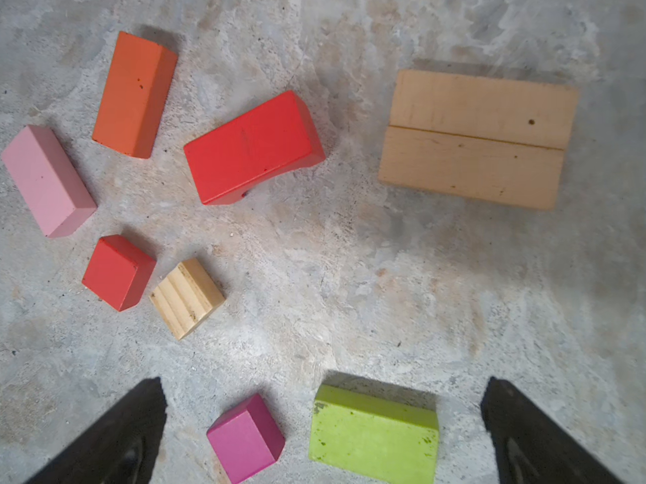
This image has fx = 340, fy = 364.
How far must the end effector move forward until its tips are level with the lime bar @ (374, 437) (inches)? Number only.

1.5

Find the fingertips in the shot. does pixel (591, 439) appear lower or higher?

Lower.

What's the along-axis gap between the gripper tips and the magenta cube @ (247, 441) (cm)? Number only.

4.6

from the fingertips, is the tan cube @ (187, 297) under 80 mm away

No.

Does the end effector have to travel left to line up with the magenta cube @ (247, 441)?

Yes.

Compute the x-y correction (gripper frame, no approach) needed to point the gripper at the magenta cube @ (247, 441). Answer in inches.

left: 1.5, then down: 3.8

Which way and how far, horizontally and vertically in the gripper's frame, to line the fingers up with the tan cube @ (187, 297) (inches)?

left: 2.8, then down: 1.4

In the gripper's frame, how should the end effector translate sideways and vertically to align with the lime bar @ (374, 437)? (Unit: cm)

right: 2.7, then down: 8.0

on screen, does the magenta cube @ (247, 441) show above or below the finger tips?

Below.

